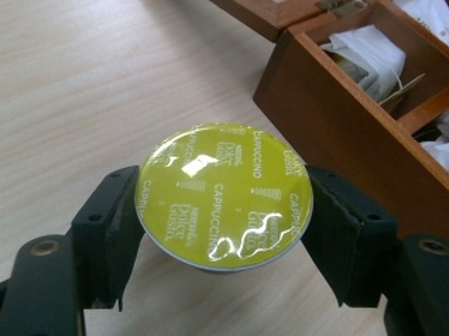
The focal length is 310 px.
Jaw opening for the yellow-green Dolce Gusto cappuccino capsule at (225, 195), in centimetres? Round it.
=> The yellow-green Dolce Gusto cappuccino capsule at (225, 195) is approximately 5 cm in width.
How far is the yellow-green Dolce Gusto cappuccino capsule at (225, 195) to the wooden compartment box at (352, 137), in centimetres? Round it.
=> distance from the yellow-green Dolce Gusto cappuccino capsule at (225, 195) to the wooden compartment box at (352, 137) is roughly 8 cm
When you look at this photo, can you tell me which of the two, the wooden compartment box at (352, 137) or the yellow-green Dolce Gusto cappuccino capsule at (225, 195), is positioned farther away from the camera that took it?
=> Of the wooden compartment box at (352, 137) and the yellow-green Dolce Gusto cappuccino capsule at (225, 195), the camera is farther from the wooden compartment box.
